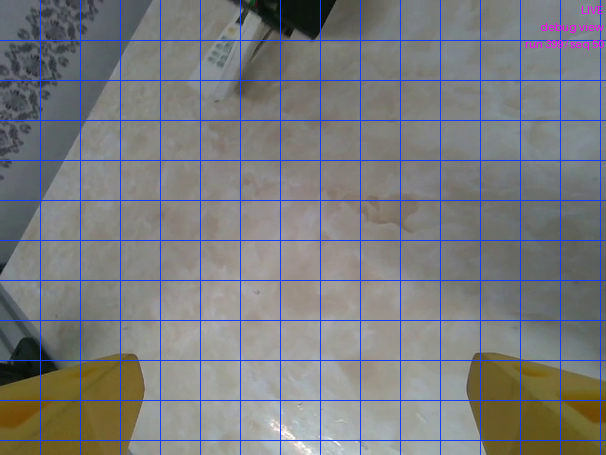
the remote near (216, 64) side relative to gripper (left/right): Left.
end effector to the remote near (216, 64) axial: 385 millimetres.
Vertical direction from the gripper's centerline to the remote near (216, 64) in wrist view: Up.
